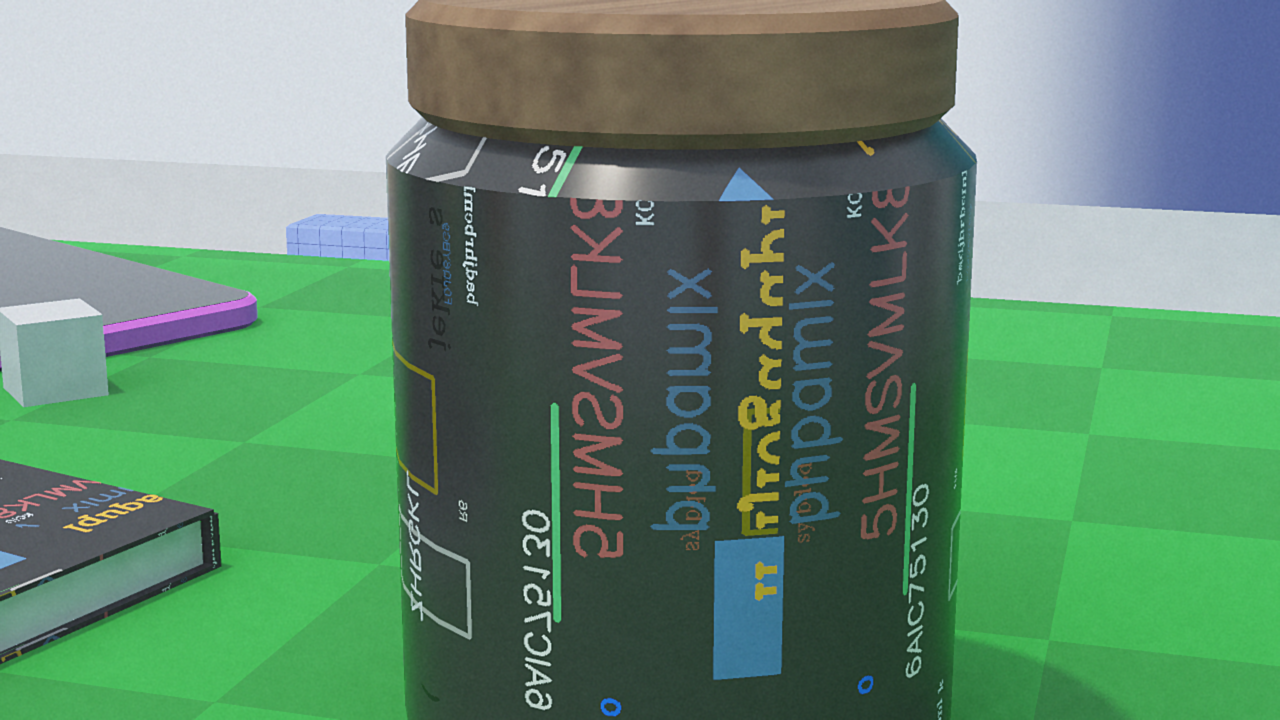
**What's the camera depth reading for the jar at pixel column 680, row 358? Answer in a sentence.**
The distance from the camera to the jar at pixel column 680, row 358 is 20.6 centimetres.

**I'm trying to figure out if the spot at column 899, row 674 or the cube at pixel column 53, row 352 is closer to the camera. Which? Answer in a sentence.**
Between the spot at column 899, row 674 and the cube at pixel column 53, row 352, the one closer to the camera is the spot at column 899, row 674.

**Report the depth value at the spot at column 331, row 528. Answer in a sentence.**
The distance between the lens and the spot at column 331, row 528 is 34.0 centimetres.

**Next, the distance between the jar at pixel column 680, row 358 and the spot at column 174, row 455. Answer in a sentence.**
The direct distance between the jar at pixel column 680, row 358 and the spot at column 174, row 455 works out to 20.6 centimetres.

